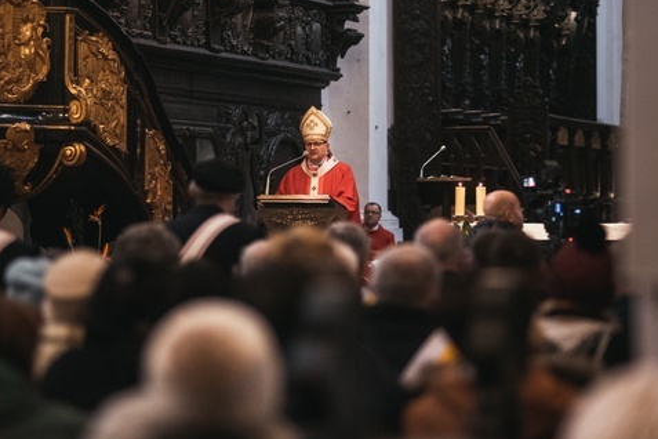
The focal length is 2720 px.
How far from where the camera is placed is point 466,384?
6.85m

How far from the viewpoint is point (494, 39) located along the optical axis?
45.2 meters

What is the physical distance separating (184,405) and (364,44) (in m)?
30.9

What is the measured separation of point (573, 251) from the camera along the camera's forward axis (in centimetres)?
1064

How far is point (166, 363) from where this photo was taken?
16.8 feet

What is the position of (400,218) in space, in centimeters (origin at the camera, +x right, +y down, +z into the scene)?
(100, -1, 3790)

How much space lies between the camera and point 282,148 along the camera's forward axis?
32521 mm

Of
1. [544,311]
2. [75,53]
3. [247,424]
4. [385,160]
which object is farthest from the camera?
[385,160]

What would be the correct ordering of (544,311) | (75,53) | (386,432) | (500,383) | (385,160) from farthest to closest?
1. (385,160)
2. (75,53)
3. (544,311)
4. (386,432)
5. (500,383)

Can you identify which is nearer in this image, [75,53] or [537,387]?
[537,387]

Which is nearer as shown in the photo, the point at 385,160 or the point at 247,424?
the point at 247,424

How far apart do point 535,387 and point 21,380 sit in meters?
1.34

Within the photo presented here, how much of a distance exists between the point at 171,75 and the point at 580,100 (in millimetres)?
26293

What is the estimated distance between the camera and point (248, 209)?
30.3 meters

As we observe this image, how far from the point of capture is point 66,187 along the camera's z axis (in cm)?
2203

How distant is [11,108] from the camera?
754 inches

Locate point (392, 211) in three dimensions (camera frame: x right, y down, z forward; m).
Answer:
(0.89, -0.11, 38.15)

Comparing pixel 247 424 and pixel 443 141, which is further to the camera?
pixel 443 141

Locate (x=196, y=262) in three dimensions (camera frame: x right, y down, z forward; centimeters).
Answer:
(-46, 15, 936)

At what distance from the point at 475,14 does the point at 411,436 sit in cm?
3664

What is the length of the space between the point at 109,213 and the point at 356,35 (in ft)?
37.9

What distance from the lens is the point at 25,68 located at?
19.1m

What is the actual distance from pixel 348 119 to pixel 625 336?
25.9 m
